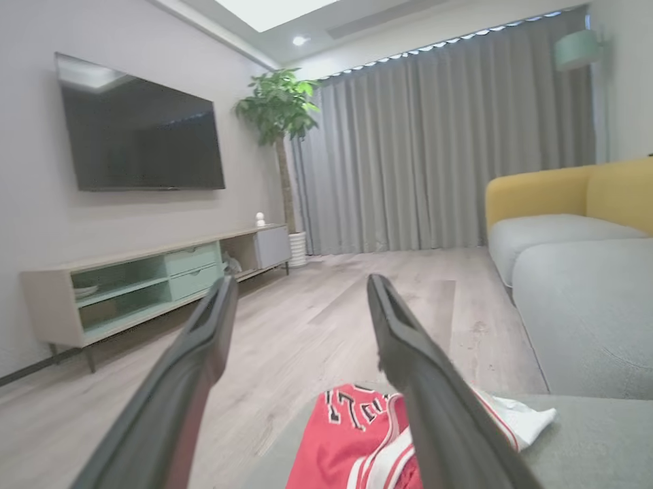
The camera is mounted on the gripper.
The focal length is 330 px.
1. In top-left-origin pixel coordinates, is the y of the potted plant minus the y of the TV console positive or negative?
Negative
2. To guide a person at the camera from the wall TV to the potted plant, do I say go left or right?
Right
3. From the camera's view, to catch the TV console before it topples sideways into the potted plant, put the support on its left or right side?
Right
